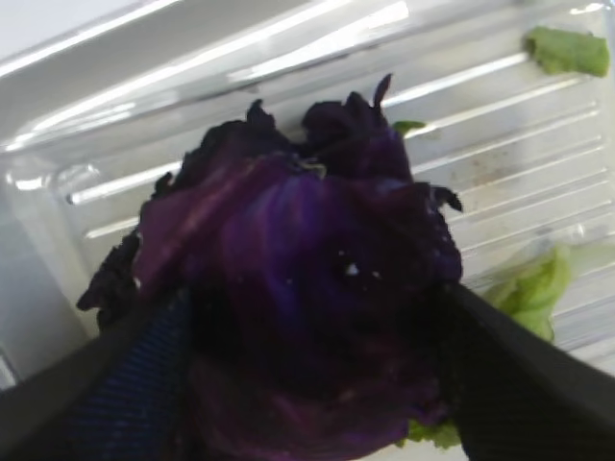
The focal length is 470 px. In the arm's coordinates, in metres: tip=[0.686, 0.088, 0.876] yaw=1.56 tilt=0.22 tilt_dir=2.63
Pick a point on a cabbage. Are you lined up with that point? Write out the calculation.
Cabbage: pixel (310, 250)
Where the gripper would land: (312, 317)
Error right in the image ≈ -0.002 m
Error up in the image ≈ 0.021 m
Image right, in the arm's axes = (cos(yaw), sin(yaw)) = (cos(1.56), sin(1.56)) = (0.011, 1.000)
Image up, in the arm's axes = (-sin(yaw), cos(yaw)) = (-1.000, 0.011)
Move = error right × image right + error up × image up = -0.002 × (0.011, 1.000) + 0.021 × (-1.000, 0.011) = (-0.021, -0.002) m
Goal = tip + move = (0.686, 0.088) + (-0.021, -0.002) = (0.665, 0.086) m
Distance to move = √((-0.021)² + (-0.002)²) = 0.021 m
Lined up (within 0.02 m)? 0.021 ≥ 0.02, so no
